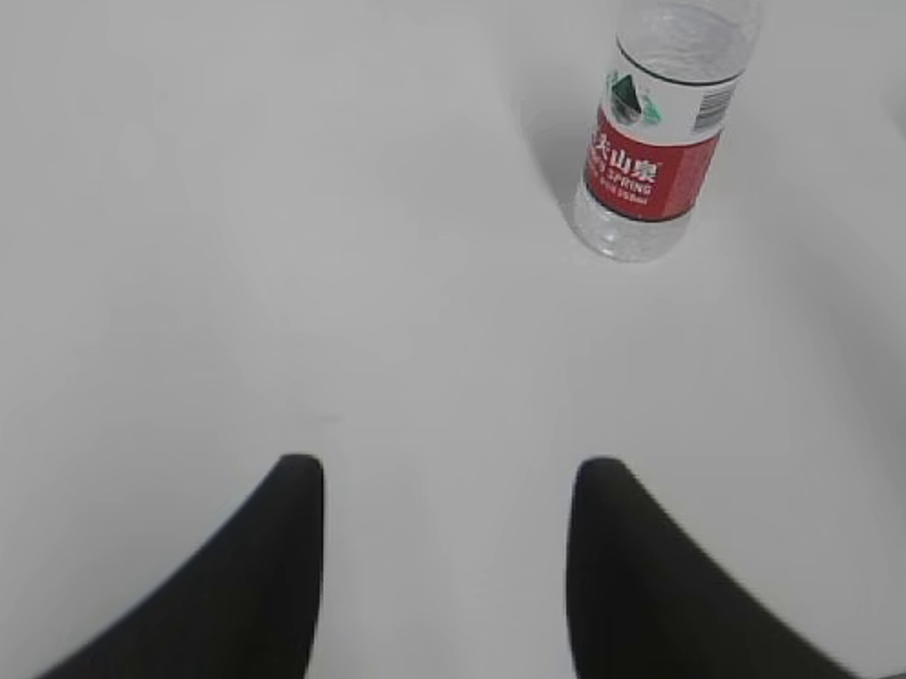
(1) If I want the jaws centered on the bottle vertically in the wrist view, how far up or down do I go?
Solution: The bottle is 0.9 centimetres up.
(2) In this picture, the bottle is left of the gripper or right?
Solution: That's right.
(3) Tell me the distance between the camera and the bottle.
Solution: The depth is 39.4 centimetres.
